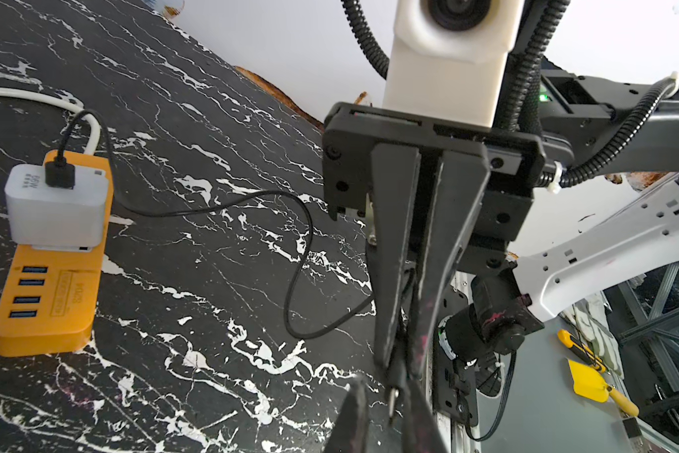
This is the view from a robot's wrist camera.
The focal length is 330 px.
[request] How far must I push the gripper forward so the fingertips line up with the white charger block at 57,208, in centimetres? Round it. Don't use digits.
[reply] fifteen centimetres
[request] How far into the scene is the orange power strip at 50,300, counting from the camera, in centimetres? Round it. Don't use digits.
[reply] twenty-four centimetres
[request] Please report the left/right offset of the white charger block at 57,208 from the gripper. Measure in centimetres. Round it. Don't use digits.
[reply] twenty-three centimetres left
